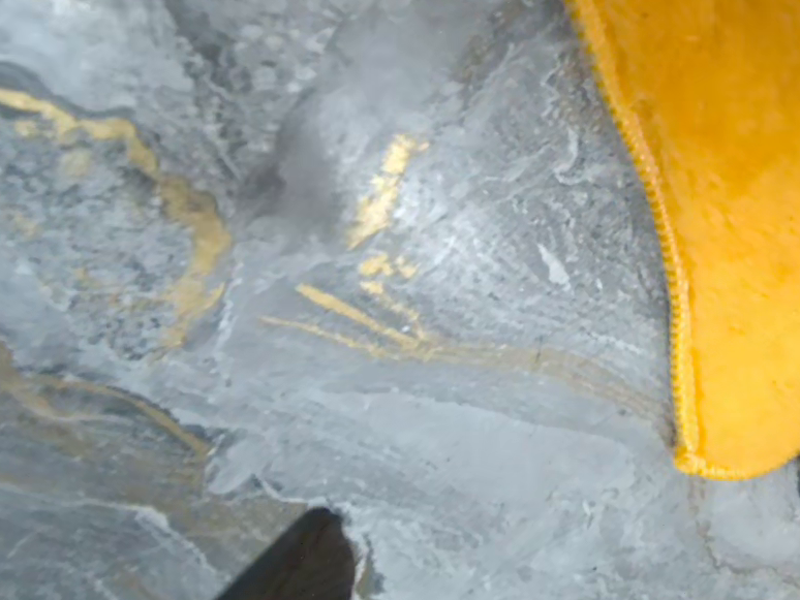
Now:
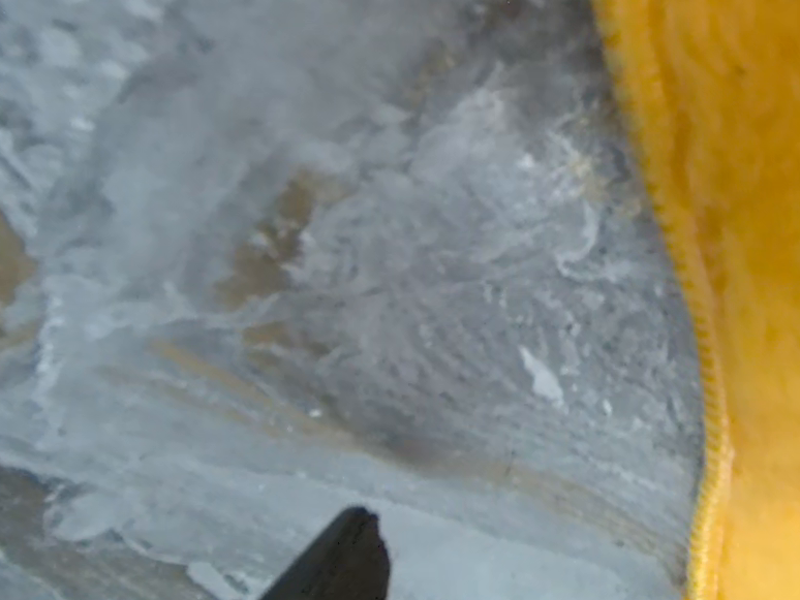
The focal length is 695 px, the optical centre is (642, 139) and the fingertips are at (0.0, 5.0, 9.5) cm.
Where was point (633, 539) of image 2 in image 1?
[631, 406]
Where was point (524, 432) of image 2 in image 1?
[546, 317]
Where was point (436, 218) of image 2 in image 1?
[481, 155]
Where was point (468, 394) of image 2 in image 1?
[507, 291]
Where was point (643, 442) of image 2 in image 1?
[626, 311]
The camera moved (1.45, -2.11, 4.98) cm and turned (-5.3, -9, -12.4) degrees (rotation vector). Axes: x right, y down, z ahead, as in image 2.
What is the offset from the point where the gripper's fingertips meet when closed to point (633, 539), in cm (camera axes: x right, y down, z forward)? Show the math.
Same point in image 1: (631, 406)
Lens distortion: small
Corrected for the turn = (631, 406) rotated by (5.3, 9, 12.4) degrees = (690, 339)
Shift in y = 339 − 539 = -200 px
Pixels from centre = 339 − 139 = 200 px
Depth = (focal length × move down − pixels from centre × move ahead) ÷ shift = (695 × (-2.11) − 200 × 4.98) ÷ (-200) = (-1466.45 − 996) ÷ (-200) = -2462.45 ÷ (-200) = 12.3 cm
Right of the camera ≈ -0.2 cm
Down from the camera ≈ 6.6 cm
Offset = (right, down, depth) − fingertips = (-0.2, 6.6, 12.3) − (0.0, 5.0, 9.5) = (-0.2, 1.6, 2.8) cm
Between the fingers? no
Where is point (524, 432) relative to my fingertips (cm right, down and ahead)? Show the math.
Same point in image 1: (546, 317)
Lens distortion: small
Corrected for the turn = (546, 317) rotated by (5.3, 9, 12.4) degrees = (628, 236)
Shift in y = 236 − 432 = -196 px
Pixels from centre = 236 − 139 = 97 px
Depth = (focal length × move down − pixels from centre × move ahead) ÷ shift = (695 × (-2.11) − 97 × 4.98) ÷ (-196) = (-1466.45 − 483.06) ÷ (-196) = -1949.51 ÷ (-196) = 9.9 cm
Right of the camera ≈ -1.7 cm
Down from the camera ≈ 3.9 cm
Offset = (right, down, depth) − fingertips = (-1.7, 3.9, 9.9) − (0.0, 5.0, 9.5) = (-1.7, -1.1, 0.4) cm
Between the fingers? maybe
